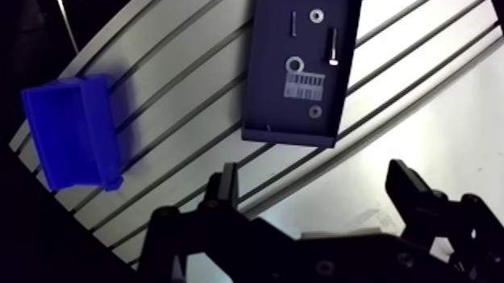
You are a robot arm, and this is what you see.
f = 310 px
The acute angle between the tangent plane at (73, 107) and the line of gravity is 83 deg.
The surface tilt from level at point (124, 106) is 0 deg.
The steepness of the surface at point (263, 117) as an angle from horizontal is 1 deg.
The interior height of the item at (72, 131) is 0.073 m.
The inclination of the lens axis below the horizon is 67 deg.
